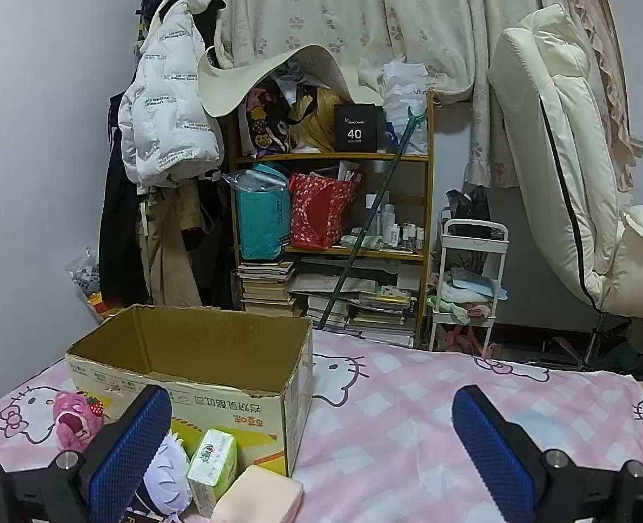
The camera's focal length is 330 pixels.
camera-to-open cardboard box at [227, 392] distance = 9 inches
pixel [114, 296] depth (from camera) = 42 inches
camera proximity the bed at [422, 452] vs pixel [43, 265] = the bed at [422, 452]
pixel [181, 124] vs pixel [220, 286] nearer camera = pixel [181, 124]
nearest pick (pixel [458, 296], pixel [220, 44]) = pixel [458, 296]
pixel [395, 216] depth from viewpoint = 46 inches
